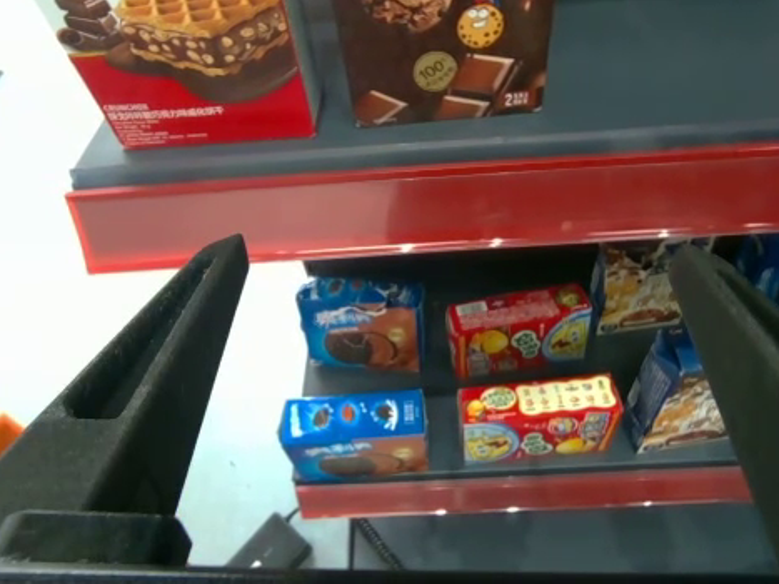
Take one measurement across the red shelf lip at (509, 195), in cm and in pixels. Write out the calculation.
Real size ≈ 3.9 cm
Edge pixels: (507, 160), (512, 245)
Size in pixels = √((512 - 507)² + (245 - 160)²) = 85 px
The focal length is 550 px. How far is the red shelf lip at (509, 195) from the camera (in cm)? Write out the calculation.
Depth = focal length × real size / size in pixels = 550 × 3.9 / 85 = 25.2 cm
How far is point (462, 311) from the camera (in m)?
0.56
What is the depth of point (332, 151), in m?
0.24
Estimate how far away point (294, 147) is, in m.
0.25
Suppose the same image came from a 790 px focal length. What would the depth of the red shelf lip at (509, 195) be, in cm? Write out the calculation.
Depth = focal length × real size / size in pixels = 790 × 3.9 / 85 = 36.2 cm
